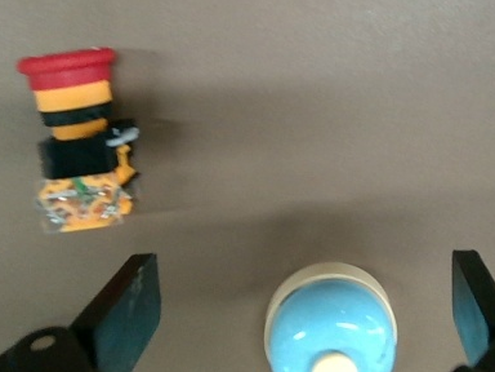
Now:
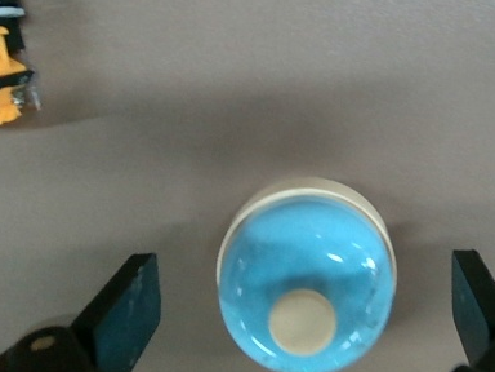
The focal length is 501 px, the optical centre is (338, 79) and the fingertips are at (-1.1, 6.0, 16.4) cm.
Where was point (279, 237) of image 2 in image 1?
[313, 310]
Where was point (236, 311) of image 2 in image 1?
[283, 366]
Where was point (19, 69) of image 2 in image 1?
[132, 172]
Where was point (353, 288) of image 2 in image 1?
[367, 350]
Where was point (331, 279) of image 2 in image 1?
[352, 343]
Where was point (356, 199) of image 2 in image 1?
[369, 281]
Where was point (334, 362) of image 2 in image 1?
out of view
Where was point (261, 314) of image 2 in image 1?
[301, 368]
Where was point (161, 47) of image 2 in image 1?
[233, 161]
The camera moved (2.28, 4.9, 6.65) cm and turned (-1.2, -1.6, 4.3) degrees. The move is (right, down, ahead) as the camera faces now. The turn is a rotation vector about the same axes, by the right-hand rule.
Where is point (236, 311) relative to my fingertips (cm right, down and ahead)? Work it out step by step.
Match in image 1: (283, 366)
Lens distortion: small
Without the rotation = (283, 366) rotated by (1.2, 1.6, -4.3) degrees = (319, 354)
Shift in x = 319 - 236 = 83 px
Pixels from centre = 319 - 338 = -19 px
Depth = (focal length * move right - pixels from centre * move ahead) / shift = (501 * 2.28 - (-19) * 6.65) / 83 = (1142.28 - (-126.35)) / 83 = 1268.63 / 83 = 15.3 cm
Right of the camera = (x - centre x) * depth / focal length = (236 - 338) * 15.3 / 501 = -3.1 cm
Down from the camera = (y - centre y) * depth / focal length = (311 - 79) * 15.3 / 501 = 7.1 cm
From the fingertips = (right, down, depth) - fingertips = (-3.1, 7.1, 15.3) - (-1.1, 6.0, 16.4) = (-2.0, 1.1, -1.1) cm
Would closing now pinch that exact spot? maybe
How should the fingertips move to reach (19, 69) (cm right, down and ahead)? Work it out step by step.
Match in image 1: (132, 172)
Lens distortion: small
Without the rotation = (132, 172) rotated by (1.2, 1.6, -4.3) degrees = (156, 175)
Shift in x = 156 - 19 = 137 px
Pixels from centre = 156 - 338 = -182 px
Depth = (focal length * move right - pixels from centre * move ahead) / shift = (501 * 2.28 - (-182) * 6.65) / 137 = (1142.28 - (-1210.3)) / 137 = 2352.58 / 137 = 17.2 cm
Right of the camera: about -11.1 cm
Down from the camera: about -0.4 cm
From the fingertips = (right, down, depth) - fingertips = (-11.1, -0.4, 17.2) - (-1.1, 6.0, 16.4) = (-10.0, -6.4, 0.8) cm
Would closing now pinch that exact spot? no
